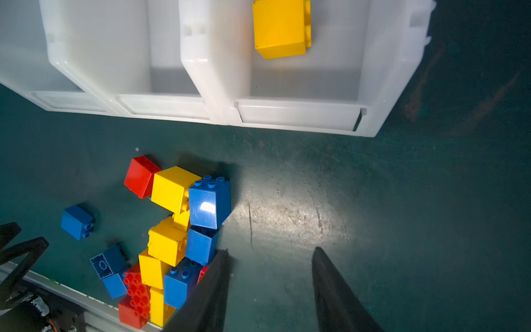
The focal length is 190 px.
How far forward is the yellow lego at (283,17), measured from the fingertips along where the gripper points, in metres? 0.105 metres forward.
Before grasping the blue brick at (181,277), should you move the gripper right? nope
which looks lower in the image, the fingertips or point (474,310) Point (474,310) is lower in the image.
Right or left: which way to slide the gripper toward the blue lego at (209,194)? I'm going with left.
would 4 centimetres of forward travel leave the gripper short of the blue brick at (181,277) yep
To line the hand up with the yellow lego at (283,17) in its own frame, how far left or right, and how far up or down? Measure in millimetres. It's 15 millimetres right and 110 millimetres up.
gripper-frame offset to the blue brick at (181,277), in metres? Move 0.098 metres left, 0.132 metres down and 0.075 metres forward.
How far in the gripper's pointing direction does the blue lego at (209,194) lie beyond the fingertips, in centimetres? 8.8 centimetres or so.
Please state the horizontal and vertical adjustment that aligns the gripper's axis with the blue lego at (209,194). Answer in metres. To center the blue lego at (209,194) on the tool axis, the gripper moves 0.055 metres left and 0.028 metres down.
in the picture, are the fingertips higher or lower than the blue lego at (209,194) In the picture, the fingertips appear lower than the blue lego at (209,194).
